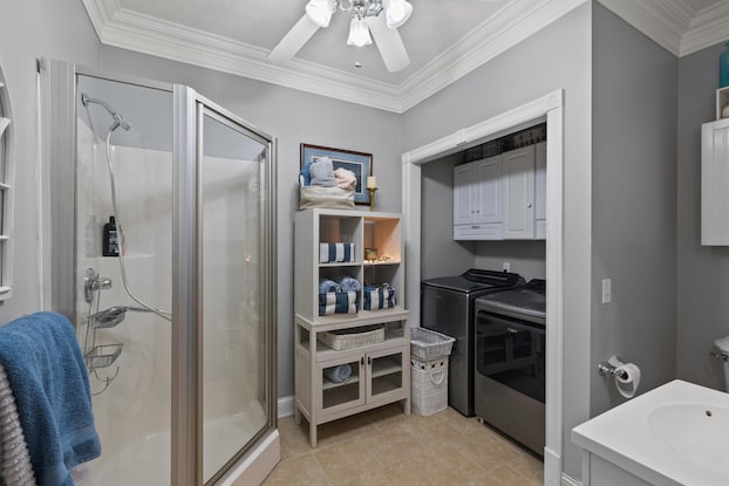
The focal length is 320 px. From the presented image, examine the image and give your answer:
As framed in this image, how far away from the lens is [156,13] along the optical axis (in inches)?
72.9

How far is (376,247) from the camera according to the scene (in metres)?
2.68

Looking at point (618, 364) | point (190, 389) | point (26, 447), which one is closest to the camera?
point (26, 447)

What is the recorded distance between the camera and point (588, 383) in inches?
59.0

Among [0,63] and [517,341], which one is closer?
[0,63]

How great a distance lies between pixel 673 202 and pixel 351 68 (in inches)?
90.4

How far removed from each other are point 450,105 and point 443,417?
2.28 m

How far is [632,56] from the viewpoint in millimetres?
1673

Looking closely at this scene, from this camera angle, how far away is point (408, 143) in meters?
2.76

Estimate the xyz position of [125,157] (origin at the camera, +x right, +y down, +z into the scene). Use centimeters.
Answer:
(-121, -43, 162)

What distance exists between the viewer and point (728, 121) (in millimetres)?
1634

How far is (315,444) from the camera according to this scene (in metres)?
2.02

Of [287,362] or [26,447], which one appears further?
[287,362]

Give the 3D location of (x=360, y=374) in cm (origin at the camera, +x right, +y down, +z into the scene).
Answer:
(-3, 90, 218)

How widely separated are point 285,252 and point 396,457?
154 centimetres

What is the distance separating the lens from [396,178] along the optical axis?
283 cm

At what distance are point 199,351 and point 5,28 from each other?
1225 millimetres

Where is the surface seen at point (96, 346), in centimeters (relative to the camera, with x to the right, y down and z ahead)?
(-122, 47, 145)

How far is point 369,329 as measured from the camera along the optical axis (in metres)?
2.47

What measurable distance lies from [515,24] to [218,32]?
1791 millimetres

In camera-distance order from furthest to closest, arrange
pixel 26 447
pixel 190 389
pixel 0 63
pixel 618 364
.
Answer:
pixel 618 364
pixel 190 389
pixel 0 63
pixel 26 447

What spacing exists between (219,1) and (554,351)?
258cm

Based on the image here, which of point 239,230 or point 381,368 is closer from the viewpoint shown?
point 239,230
